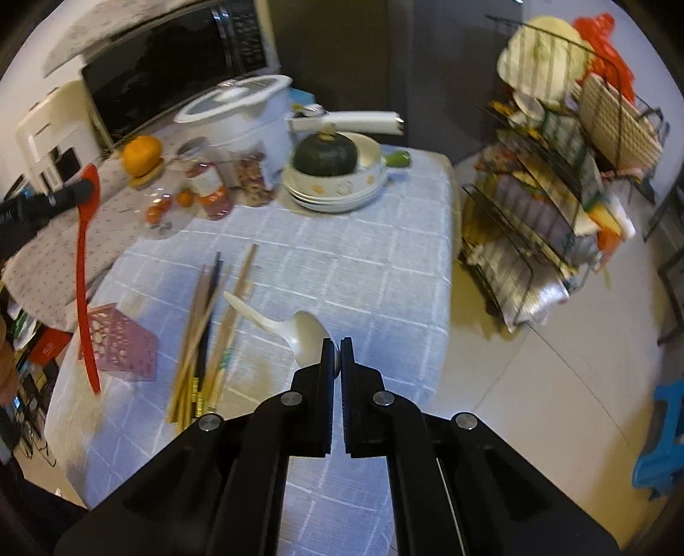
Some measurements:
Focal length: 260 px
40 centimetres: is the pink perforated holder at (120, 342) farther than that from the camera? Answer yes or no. no
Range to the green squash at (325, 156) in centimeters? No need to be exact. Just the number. 35
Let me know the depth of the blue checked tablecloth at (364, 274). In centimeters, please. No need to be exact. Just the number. 34
